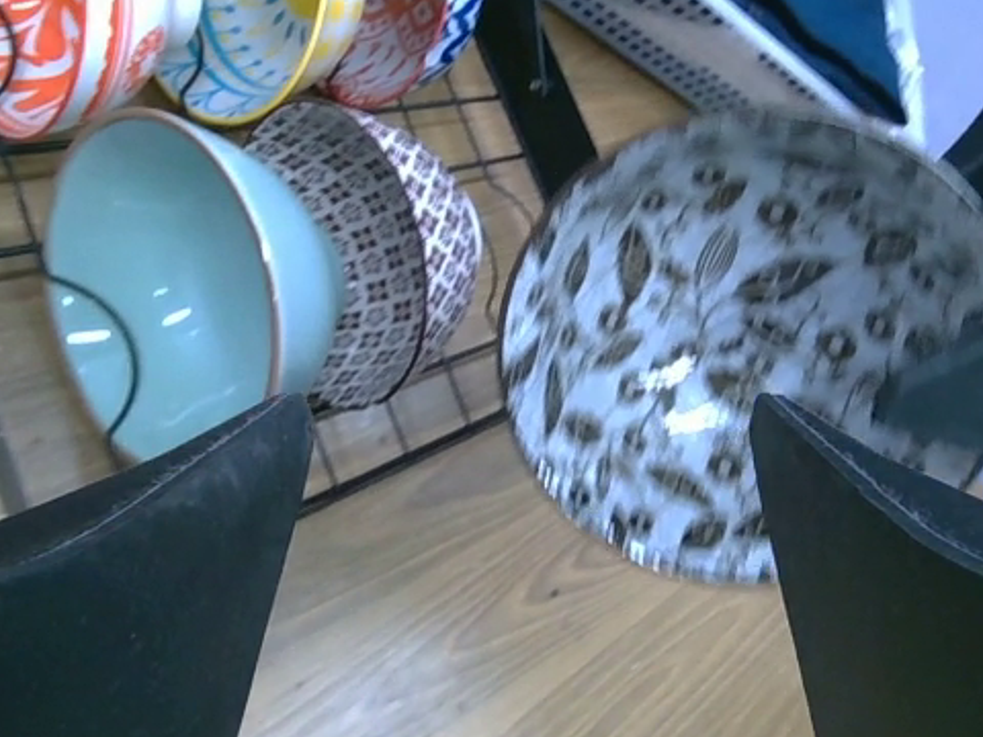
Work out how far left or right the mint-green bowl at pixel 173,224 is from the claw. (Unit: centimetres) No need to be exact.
left: 13 centimetres
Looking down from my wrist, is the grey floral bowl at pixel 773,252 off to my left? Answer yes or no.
no
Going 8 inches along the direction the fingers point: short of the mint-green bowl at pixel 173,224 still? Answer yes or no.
no
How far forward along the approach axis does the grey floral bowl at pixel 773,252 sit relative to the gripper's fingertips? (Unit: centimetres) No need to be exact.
7 centimetres
